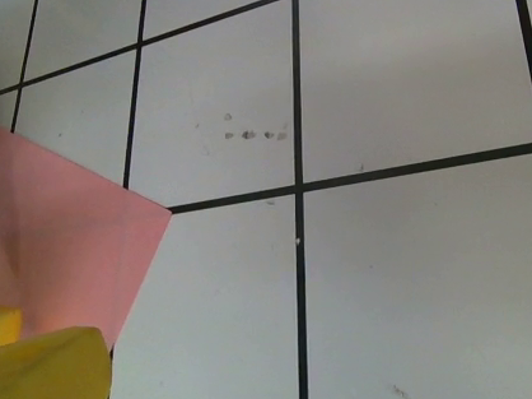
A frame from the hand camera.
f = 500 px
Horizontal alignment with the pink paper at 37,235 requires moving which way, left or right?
left

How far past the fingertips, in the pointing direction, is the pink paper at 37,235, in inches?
6.2in

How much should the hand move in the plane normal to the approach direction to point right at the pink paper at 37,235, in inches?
6.6in left, then 3.3in down

